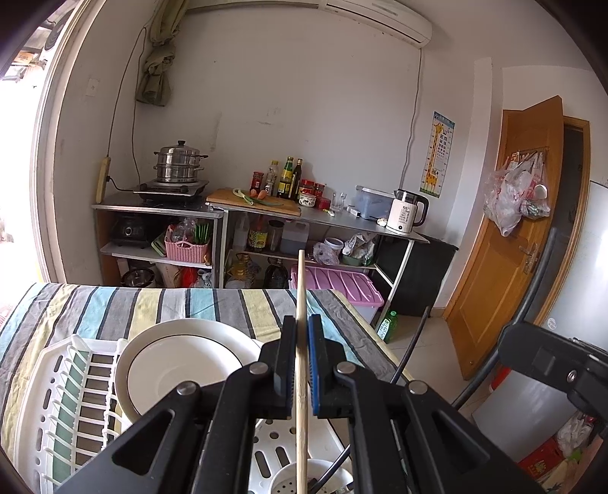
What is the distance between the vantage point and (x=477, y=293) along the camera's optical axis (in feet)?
4.61

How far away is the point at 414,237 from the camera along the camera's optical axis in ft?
3.83

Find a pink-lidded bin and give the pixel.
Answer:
(334, 285)

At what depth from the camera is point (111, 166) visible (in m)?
0.87

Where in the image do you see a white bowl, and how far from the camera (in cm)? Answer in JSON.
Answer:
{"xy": [182, 369], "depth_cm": 20.0}

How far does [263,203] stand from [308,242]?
537 millimetres

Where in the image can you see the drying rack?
(57, 399)

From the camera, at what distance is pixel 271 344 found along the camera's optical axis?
9.7cm

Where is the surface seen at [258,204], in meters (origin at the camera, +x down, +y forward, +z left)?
(-0.260, 1.044, 0.191)

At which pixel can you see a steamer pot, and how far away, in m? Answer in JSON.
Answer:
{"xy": [181, 163], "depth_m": 0.981}

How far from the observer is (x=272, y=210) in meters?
1.02

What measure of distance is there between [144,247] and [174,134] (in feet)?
2.40

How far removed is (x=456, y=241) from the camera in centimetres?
162.9

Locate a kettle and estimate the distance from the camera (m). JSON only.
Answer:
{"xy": [407, 211], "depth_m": 1.129}

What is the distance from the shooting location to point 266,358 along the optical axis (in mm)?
87

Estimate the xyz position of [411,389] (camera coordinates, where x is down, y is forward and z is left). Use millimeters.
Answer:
(43, 63, -37)

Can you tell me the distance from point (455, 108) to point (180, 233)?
2.19 meters

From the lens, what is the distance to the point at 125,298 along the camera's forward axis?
0.33 metres

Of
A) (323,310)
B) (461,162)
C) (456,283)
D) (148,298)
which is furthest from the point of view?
(456,283)

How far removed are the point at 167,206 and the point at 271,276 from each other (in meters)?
0.82

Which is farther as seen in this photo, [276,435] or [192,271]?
[192,271]

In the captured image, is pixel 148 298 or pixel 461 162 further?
pixel 461 162

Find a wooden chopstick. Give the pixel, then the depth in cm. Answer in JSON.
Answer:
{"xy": [301, 304], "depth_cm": 13.9}
